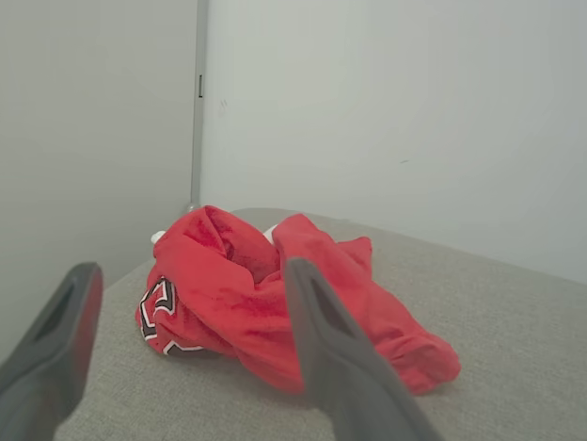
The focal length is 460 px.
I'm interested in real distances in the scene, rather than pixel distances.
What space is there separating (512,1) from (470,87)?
0.340 ft

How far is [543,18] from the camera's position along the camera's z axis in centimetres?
59.5

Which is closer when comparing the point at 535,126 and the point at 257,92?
the point at 535,126

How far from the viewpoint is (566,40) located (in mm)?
594

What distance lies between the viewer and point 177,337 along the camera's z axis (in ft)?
0.94

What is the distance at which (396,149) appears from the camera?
70.1 centimetres

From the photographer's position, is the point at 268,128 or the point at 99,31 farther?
the point at 268,128

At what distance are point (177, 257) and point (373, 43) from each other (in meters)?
0.48

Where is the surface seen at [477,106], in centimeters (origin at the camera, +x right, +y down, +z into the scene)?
(23.3, -14.7, 64.8)

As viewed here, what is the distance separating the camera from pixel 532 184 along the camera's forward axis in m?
0.65

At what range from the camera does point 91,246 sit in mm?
591

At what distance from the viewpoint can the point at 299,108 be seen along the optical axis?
73.1cm

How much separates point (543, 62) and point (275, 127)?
360mm

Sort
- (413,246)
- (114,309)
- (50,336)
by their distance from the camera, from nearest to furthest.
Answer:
(50,336), (114,309), (413,246)

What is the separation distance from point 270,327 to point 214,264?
0.193ft

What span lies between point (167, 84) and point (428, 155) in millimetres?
386

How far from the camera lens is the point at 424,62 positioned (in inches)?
25.70

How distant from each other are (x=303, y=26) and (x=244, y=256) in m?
0.46

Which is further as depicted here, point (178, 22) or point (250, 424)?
point (178, 22)

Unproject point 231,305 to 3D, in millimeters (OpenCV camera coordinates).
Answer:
(-37, 51, 276)

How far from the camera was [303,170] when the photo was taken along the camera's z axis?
763mm

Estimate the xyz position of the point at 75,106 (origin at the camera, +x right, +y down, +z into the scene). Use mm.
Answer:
(-254, -134, 515)

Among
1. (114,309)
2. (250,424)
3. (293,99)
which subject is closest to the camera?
(250,424)
